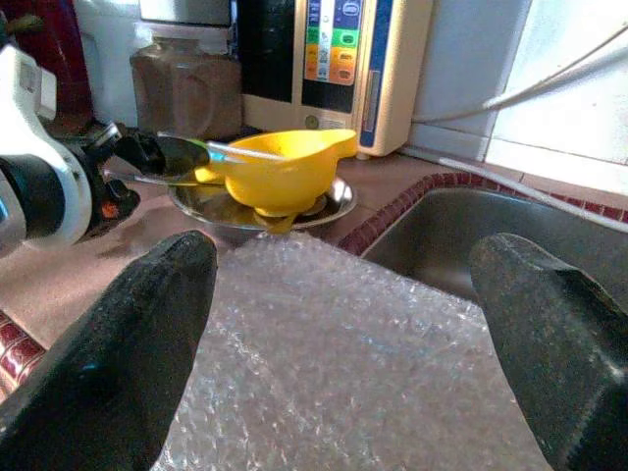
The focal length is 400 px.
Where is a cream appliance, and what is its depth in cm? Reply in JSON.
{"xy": [328, 63], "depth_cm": 46.2}
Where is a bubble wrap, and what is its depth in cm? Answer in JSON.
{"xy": [337, 363], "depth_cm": 17.8}
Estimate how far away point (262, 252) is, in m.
0.24
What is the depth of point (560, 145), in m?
0.51
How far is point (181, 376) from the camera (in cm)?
7.9
